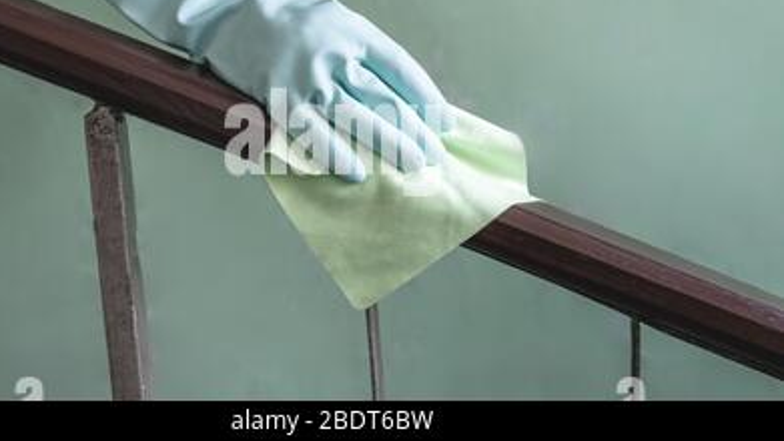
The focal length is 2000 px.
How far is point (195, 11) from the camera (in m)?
1.51
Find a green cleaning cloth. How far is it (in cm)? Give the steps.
Pixel: (400, 207)
Edges: (301, 233), (526, 171)
Apparent size = √((526 - 301)² + (233 - 171)²) = 233 px
True size ≈ 17.2 cm
Distance from the camera = focal length × true size / apparent size = 2000 × 17.2 / 233 = 147.6 cm
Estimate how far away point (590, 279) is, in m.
1.42
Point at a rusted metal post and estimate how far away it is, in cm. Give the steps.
Pixel: (117, 255)
Edges: (103, 107), (133, 399)
Apparent size = √((133 - 103)² + (399 - 107)²) = 294 px
True size ≈ 21.8 cm
Distance from the camera = focal length × true size / apparent size = 2000 × 21.8 / 294 = 148.3 cm
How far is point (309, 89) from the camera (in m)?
1.47
